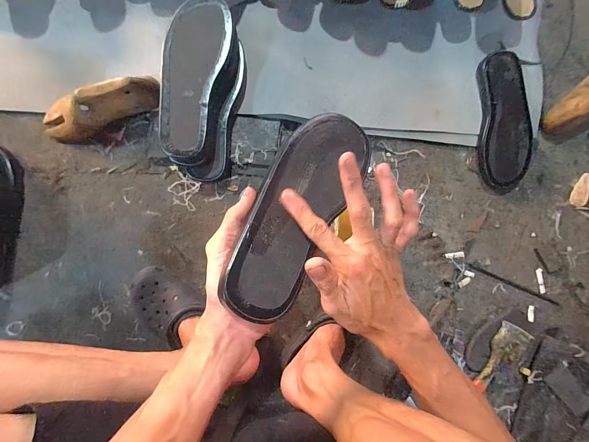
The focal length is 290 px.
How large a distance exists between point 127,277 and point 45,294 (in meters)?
0.153

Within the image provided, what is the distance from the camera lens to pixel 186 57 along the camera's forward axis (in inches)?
17.91

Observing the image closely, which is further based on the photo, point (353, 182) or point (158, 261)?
point (158, 261)

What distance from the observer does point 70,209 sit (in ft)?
1.750

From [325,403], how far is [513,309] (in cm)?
46.8

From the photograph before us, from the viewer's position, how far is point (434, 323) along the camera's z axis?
1.878 ft

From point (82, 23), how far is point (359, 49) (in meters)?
0.517

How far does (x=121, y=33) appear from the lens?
53.9cm

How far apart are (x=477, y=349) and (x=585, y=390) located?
0.210 metres

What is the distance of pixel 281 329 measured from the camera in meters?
0.576

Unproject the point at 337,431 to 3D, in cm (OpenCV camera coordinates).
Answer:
(4.9, 23.9, 33.0)

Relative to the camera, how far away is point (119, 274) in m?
0.539

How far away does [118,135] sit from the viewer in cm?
55.3

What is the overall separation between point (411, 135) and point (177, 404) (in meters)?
0.572

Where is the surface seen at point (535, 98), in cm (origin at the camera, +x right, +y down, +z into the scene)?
(48.5, -24.6, 58.2)

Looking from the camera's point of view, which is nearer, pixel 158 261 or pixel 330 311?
pixel 330 311

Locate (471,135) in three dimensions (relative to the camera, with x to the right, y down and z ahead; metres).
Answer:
(0.360, -0.174, 0.588)

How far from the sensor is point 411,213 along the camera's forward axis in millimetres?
286

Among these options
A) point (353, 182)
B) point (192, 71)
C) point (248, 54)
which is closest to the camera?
point (353, 182)

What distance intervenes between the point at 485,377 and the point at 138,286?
68.4 cm

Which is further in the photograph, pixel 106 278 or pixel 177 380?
pixel 106 278

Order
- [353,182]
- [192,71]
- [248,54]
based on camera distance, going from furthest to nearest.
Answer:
[248,54]
[192,71]
[353,182]

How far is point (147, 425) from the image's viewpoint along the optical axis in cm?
26.6
